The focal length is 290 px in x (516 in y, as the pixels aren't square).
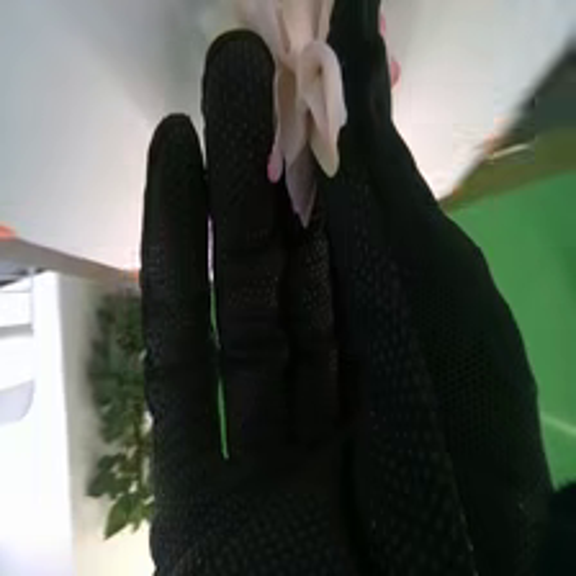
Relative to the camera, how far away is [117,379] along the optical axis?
8.124 ft

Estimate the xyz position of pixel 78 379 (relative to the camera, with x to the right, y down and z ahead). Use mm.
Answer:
(-1760, 435, 2385)

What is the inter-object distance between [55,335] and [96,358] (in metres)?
0.316

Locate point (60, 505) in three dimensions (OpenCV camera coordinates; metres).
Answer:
(-1.828, 0.979, 2.285)

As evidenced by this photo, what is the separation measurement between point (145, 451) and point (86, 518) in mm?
508

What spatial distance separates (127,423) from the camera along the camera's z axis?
2.488 m

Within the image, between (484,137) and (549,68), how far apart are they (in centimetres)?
5.3

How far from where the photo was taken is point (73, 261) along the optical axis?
0.669 ft

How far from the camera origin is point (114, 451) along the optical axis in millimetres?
2448

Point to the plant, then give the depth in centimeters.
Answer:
(122,417), 247.7 centimeters

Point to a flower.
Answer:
[320, 96]

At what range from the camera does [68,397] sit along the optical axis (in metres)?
2.351

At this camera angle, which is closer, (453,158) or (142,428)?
(453,158)

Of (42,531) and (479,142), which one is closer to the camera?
(479,142)

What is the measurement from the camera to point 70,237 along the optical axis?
18.0 cm

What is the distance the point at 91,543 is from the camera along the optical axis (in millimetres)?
2358

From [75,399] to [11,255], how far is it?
2764 mm

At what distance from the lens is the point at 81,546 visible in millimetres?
2336
